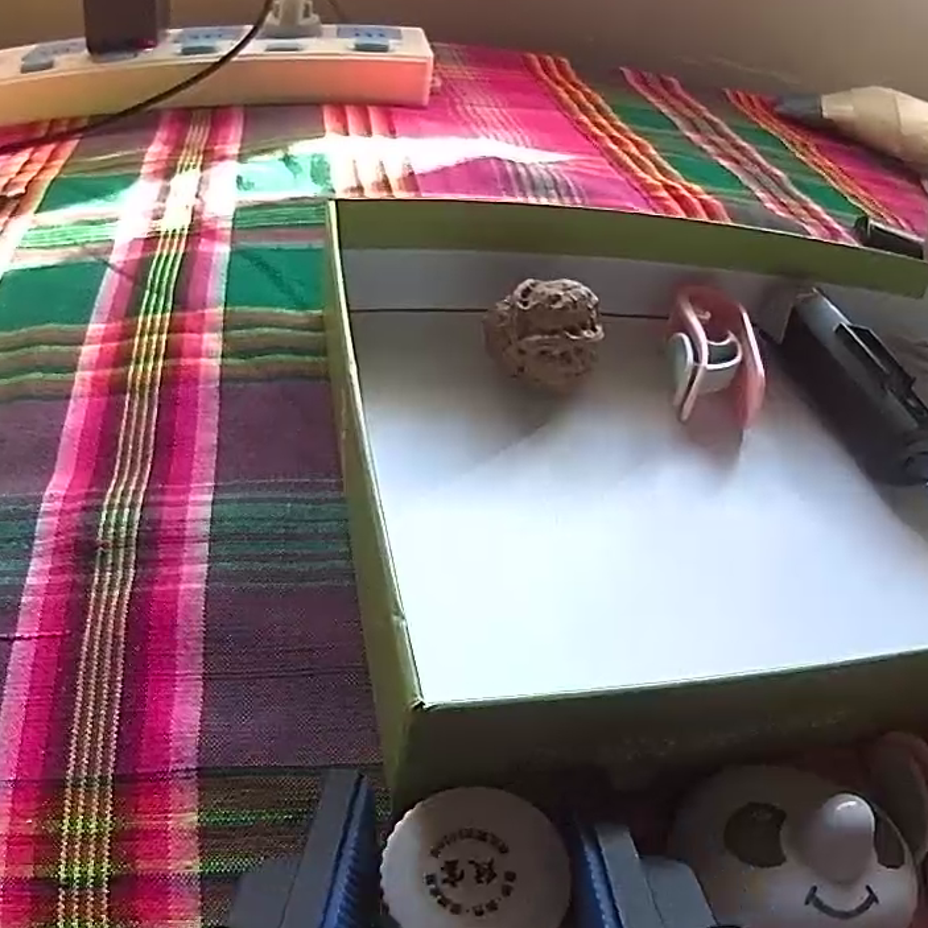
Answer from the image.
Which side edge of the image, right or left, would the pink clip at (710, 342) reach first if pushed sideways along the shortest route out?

right

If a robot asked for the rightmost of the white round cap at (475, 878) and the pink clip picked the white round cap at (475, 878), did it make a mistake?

yes

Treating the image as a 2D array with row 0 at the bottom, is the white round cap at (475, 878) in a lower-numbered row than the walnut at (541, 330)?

yes

